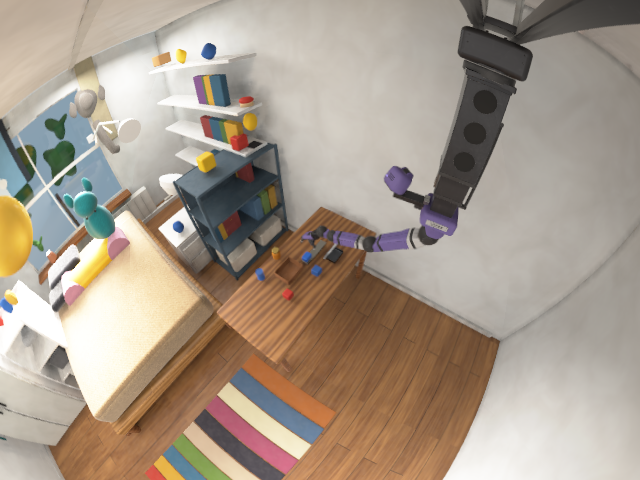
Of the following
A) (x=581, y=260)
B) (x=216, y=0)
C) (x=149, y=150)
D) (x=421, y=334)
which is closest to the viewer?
(x=581, y=260)

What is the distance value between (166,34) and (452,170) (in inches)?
139.95

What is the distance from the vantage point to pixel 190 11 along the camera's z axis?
4.595ft

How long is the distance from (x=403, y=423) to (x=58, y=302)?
366.2 centimetres

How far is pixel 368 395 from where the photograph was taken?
183.4 centimetres

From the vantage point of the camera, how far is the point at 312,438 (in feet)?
5.19

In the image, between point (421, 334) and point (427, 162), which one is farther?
point (421, 334)

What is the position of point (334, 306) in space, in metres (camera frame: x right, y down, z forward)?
(0.148, 0.680, 2.417)

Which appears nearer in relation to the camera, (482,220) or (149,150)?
(482,220)

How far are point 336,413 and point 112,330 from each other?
212.1 cm

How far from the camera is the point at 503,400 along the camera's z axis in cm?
133.6

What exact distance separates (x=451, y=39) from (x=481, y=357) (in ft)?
9.02

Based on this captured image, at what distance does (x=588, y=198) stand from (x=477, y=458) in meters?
2.06

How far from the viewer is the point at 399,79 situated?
1.18m

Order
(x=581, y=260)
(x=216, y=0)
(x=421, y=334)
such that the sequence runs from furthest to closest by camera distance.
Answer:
(x=421, y=334)
(x=216, y=0)
(x=581, y=260)

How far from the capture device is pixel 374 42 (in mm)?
1086

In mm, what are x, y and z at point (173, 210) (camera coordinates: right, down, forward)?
(-2336, -470, 3366)

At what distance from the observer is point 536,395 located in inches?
38.78

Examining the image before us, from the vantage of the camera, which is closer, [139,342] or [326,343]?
[139,342]

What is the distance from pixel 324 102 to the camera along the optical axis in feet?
5.25

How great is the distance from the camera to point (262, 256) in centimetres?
281.6

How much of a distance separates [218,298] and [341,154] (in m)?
1.94

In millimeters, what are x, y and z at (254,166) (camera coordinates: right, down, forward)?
(-728, -817, 2548)
